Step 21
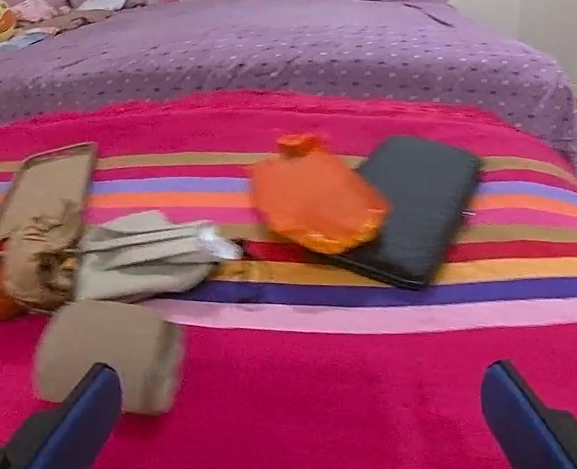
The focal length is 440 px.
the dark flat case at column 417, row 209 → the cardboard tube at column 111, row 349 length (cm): 18.4
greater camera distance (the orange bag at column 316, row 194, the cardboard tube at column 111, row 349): orange bag
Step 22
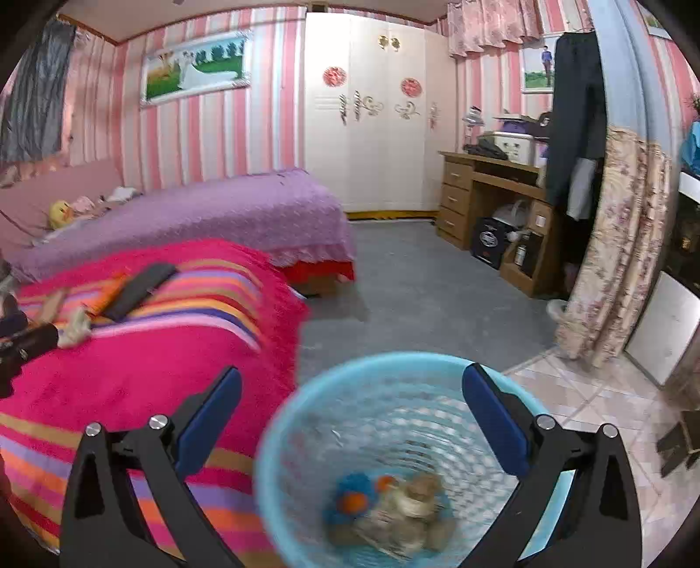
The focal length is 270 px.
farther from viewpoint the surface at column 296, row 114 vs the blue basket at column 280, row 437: surface at column 296, row 114
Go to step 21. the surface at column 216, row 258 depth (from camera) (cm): 21.4
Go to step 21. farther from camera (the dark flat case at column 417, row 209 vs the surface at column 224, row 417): dark flat case at column 417, row 209
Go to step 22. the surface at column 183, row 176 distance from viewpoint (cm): 237.7
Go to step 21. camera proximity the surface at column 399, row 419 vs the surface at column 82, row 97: surface at column 399, row 419
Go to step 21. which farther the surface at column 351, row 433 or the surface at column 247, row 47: surface at column 247, row 47
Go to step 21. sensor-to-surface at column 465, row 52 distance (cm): 88.2
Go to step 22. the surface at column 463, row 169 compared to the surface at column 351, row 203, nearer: surface at column 463, row 169
